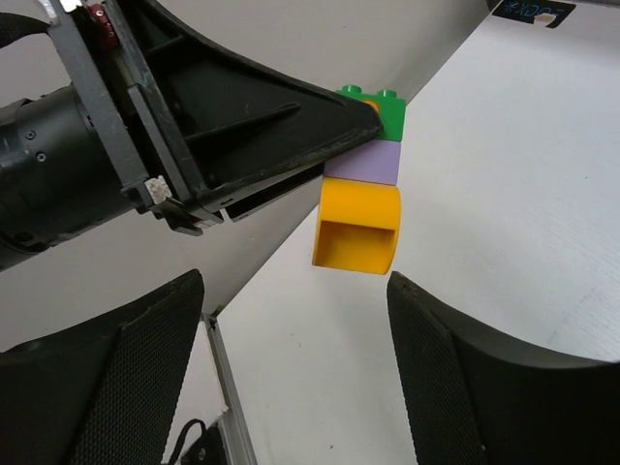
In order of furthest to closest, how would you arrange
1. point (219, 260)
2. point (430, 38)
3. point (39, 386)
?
point (219, 260)
point (430, 38)
point (39, 386)

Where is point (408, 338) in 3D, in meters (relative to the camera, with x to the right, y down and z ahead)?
(0.031, 0.032, 0.120)

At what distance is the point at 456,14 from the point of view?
58.2cm

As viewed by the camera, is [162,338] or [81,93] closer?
[162,338]

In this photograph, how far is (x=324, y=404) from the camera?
0.47 meters

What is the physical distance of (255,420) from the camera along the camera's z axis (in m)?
0.54

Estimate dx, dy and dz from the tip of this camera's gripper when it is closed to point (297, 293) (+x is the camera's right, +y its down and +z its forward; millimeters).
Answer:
(-13, 68, 436)

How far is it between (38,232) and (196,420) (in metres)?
0.55

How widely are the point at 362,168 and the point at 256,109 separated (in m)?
0.05

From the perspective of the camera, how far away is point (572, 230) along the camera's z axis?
365mm

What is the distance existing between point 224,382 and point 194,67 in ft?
1.85

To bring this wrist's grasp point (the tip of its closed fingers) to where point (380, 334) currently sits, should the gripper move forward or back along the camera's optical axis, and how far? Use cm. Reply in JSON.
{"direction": "forward", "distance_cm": 31.1}

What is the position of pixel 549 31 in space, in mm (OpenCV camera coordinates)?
(298, -257, 467)

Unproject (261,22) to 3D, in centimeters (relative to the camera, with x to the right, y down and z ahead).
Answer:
(-6.3, -27.8, 48.5)

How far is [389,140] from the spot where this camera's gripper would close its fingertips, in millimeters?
72

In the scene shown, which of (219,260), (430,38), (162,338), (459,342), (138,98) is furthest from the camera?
(219,260)

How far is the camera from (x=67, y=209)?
0.490 feet

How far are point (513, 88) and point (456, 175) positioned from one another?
0.13 m

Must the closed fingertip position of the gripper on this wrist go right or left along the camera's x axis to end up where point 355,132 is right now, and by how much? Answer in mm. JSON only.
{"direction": "right", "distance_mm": 24}

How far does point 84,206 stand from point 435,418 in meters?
0.15

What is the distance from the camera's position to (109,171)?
14.6 cm

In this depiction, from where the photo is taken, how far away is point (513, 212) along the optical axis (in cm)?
40.9

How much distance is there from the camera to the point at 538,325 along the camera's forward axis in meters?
0.35

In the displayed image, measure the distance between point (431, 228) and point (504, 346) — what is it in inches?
16.09

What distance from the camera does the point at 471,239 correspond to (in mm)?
430

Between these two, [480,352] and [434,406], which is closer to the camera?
[480,352]

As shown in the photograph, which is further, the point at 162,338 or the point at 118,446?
the point at 162,338
